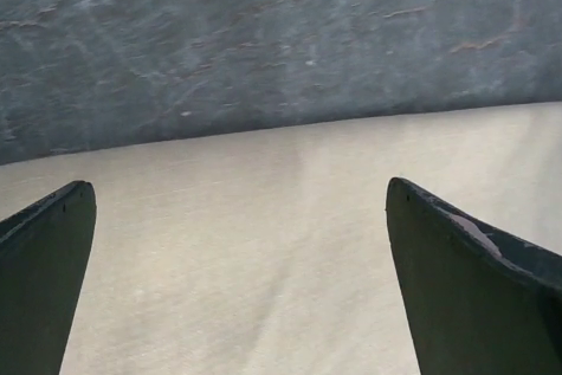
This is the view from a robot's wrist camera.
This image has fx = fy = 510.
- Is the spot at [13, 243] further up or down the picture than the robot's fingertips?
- Down.
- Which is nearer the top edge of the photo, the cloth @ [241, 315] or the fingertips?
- The fingertips.
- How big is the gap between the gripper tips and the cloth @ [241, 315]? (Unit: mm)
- Around 108 mm.
